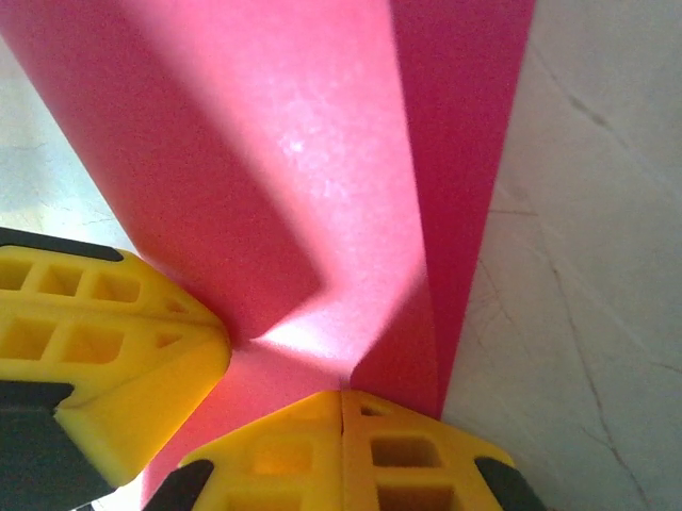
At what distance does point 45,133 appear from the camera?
15.8cm

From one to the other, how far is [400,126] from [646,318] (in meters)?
0.041

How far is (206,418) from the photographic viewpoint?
140 mm

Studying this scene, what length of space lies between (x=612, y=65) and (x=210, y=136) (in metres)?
0.074

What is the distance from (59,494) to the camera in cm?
9.2

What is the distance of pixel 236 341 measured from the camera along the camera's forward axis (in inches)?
4.33

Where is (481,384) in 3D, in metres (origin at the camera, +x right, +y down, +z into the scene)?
(0.024, 0.022, 0.070)

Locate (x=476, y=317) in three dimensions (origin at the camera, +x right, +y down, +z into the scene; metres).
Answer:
(0.022, 0.010, 0.067)

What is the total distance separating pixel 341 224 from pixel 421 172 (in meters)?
0.019

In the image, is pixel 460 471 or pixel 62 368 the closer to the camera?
pixel 460 471

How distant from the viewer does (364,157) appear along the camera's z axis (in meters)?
0.068

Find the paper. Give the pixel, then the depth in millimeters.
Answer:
(278, 160), 81 millimeters

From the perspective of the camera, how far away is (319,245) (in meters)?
0.080

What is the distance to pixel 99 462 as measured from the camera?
88 millimetres

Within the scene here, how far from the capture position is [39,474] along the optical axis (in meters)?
0.086

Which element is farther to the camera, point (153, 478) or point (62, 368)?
point (153, 478)

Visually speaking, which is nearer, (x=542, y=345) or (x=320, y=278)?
(x=542, y=345)

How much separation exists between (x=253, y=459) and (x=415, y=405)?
0.104ft
